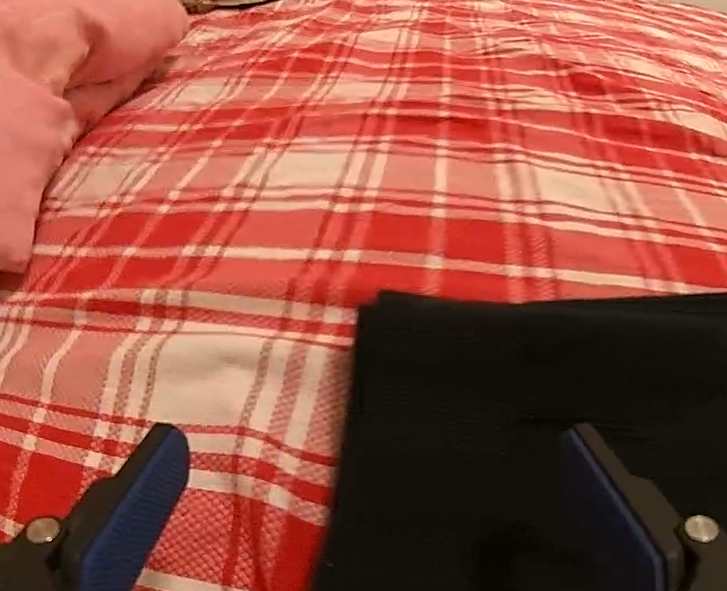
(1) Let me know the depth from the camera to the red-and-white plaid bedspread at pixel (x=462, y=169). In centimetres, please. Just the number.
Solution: 27.0
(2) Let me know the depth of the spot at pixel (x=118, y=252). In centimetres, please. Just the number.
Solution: 23.2
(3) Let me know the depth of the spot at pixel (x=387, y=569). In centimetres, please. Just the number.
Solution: 11.7
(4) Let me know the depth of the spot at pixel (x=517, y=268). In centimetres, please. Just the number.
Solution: 20.5
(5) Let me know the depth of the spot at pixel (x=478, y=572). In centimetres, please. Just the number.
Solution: 11.2
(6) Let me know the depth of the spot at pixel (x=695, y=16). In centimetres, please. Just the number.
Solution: 89.9
